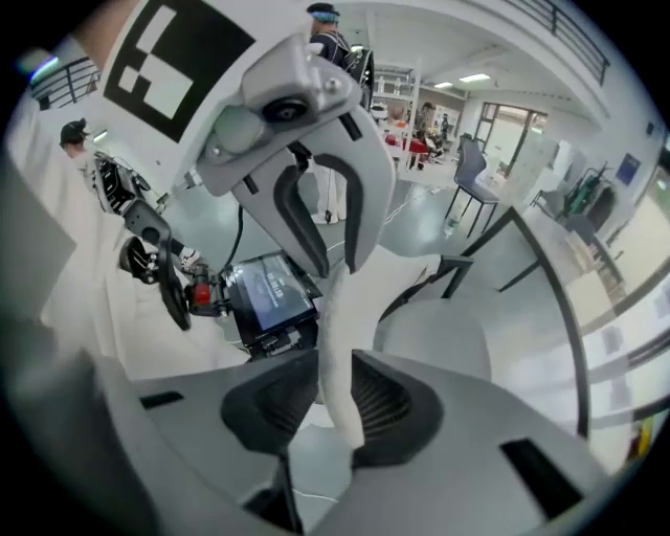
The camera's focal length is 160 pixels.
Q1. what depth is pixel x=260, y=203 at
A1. 0.17 metres

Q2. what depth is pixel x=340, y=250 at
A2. 1.23 metres

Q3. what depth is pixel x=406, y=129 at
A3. 1.55 metres

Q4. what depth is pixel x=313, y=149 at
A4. 0.16 metres

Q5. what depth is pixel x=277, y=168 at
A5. 0.16 metres

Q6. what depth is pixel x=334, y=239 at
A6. 1.33 metres

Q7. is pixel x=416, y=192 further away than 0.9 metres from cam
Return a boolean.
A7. true

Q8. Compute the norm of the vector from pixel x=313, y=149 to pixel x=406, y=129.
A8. 2.38 metres

